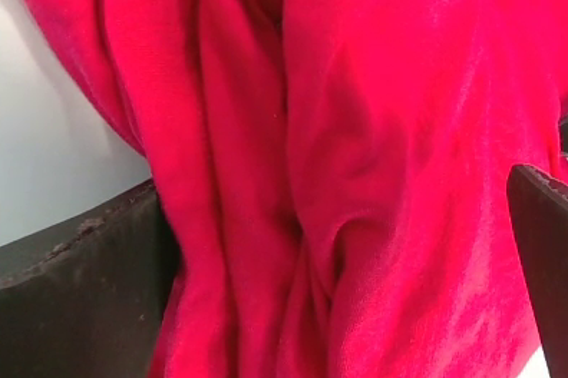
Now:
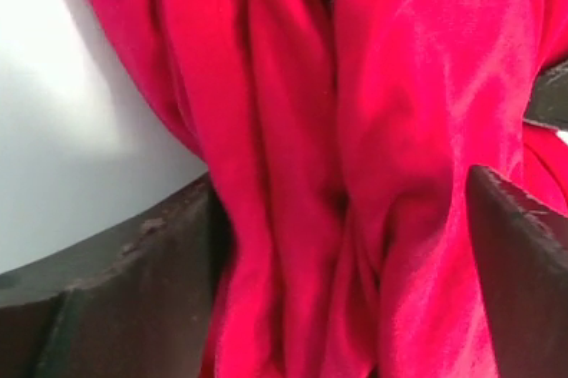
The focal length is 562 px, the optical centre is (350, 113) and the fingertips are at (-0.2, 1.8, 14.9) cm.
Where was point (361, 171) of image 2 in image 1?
[310, 195]
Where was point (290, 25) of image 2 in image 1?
[237, 49]
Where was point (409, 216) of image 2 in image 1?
[358, 243]
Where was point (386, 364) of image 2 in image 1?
out of view
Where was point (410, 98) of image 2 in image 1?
[365, 121]
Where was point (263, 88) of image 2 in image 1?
[213, 111]
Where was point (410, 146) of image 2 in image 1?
[362, 171]
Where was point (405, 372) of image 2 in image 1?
out of view
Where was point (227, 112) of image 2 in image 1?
[176, 136]
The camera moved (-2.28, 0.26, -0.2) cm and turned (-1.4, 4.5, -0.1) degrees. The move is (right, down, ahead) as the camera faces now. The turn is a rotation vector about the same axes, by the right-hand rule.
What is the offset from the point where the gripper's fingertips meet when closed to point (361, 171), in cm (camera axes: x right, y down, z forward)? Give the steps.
In image 1: (310, 195)
Lens distortion: small
Without the rotation = (310, 195) rotated by (1.4, -4.5, 0.1) degrees = (265, 182)
Parallax in x = 265 - 361 = -96 px
Pixels from centre = 265 - 350 = -85 px
Depth = (focal length · move right - pixels from centre · move ahead) / parallax = (562 · (-2.28) - (-85) · (-0.2)) / (-96) = (-1281.36 - 17) / (-96) = -1298.36 / (-96) = 13.5 cm
Right of the camera = (x - centre x) · depth / focal length = (361 - 350) · 13.5 / 562 = 0.3 cm
Down from the camera = (y - centre y) · depth / focal length = (171 - 113) · 13.5 / 562 = 1.4 cm
Offset = (right, down, depth) - fingertips = (0.3, 1.4, 13.5) - (-0.2, 1.8, 14.9) = (0.5, -0.4, -1.4) cm
If I closed now, would that point be between the fingertips? maybe
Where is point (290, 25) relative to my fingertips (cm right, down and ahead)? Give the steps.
In image 1: (237, 49)
Lens distortion: small
Without the rotation = (237, 49) rotated by (1.4, -4.5, 0.1) degrees = (190, 33)
Parallax in x = 190 - 290 = -100 px
Pixels from centre = 190 - 350 = -160 px
Depth = (focal length · move right - pixels from centre · move ahead) / parallax = (562 · (-2.28) - (-160) · (-0.2)) / (-100) = (-1281.36 - 32) / (-100) = -1313.36 / (-100) = 13.1 cm
Right of the camera = (x - centre x) · depth / focal length = (290 - 350) · 13.1 / 562 = -1.4 cm
Down from the camera = (y - centre y) · depth / focal length = (25 - 113) · 13.1 / 562 = -2.1 cm
Offset = (right, down, depth) - fingertips = (-1.4, -2.1, 13.1) - (-0.2, 1.8, 14.9) = (-1.2, -3.9, -1.8) cm
If I closed now, would that point be between the fingertips? no
